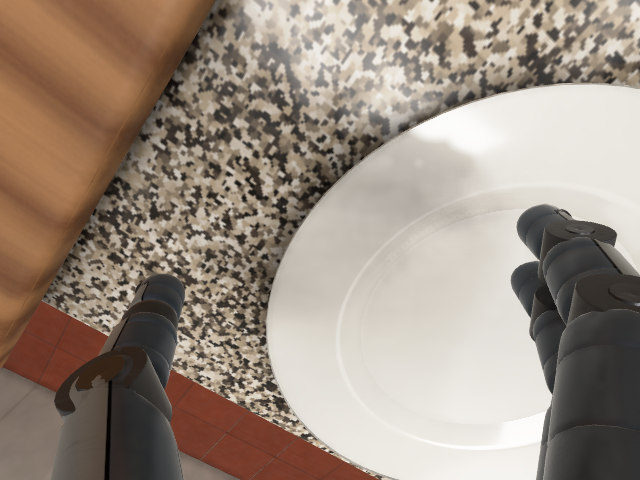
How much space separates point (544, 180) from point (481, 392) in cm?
15.0

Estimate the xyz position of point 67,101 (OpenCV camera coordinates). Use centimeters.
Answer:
(-10.7, -5.9, 13.3)

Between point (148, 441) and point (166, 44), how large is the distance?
137 millimetres

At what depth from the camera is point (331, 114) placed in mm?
154

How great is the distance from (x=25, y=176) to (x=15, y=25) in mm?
63

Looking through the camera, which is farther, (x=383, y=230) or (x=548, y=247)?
(x=383, y=230)

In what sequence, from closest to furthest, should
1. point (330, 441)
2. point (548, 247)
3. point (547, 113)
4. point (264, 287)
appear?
point (548, 247) → point (547, 113) → point (264, 287) → point (330, 441)

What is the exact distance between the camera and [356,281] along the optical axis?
0.175 meters

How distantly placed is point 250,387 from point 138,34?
22.0 centimetres

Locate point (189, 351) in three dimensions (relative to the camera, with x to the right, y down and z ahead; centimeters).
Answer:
(-9.2, 7.8, 22.1)

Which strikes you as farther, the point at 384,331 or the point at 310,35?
the point at 384,331

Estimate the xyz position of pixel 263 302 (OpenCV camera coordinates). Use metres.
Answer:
(-0.036, 0.040, 0.201)

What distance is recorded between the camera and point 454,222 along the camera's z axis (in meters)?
0.167

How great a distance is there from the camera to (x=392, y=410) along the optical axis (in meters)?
0.222

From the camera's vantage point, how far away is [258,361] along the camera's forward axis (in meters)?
0.222

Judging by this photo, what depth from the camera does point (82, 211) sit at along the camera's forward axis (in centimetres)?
16.2

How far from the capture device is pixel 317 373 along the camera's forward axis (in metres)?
0.202

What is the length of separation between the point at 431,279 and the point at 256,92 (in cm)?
13.7

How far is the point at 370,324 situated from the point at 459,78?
14.2cm

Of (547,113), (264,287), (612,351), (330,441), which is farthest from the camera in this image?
(330,441)

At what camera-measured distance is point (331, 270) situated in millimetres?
171

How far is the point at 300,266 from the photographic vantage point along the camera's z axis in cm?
16.9

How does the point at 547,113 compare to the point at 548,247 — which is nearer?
the point at 548,247
